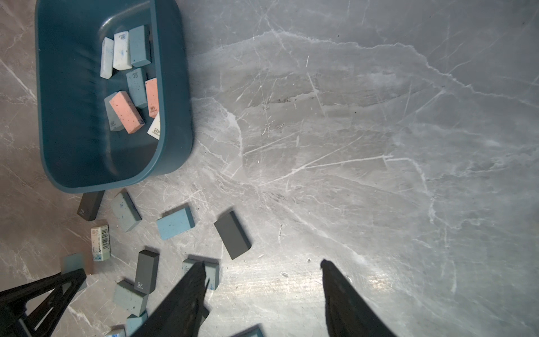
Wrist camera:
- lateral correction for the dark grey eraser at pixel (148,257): left
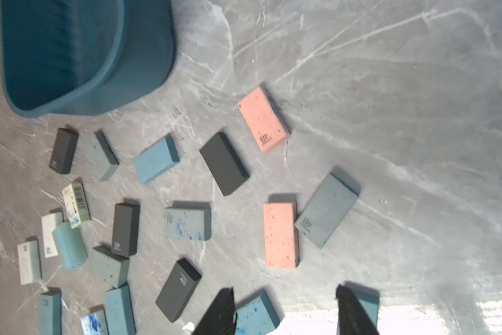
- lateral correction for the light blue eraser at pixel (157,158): left
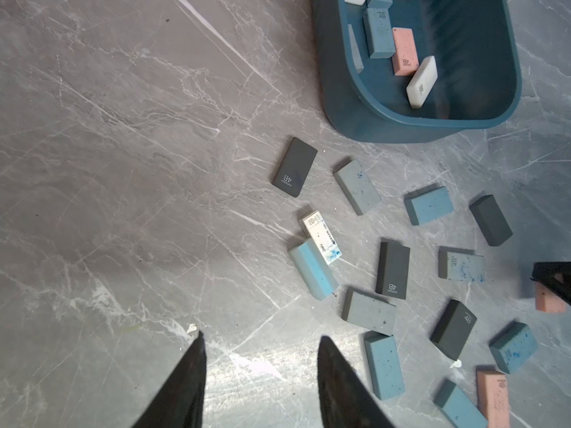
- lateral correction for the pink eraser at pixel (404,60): right
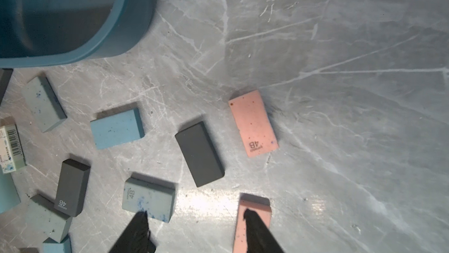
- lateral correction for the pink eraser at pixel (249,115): right
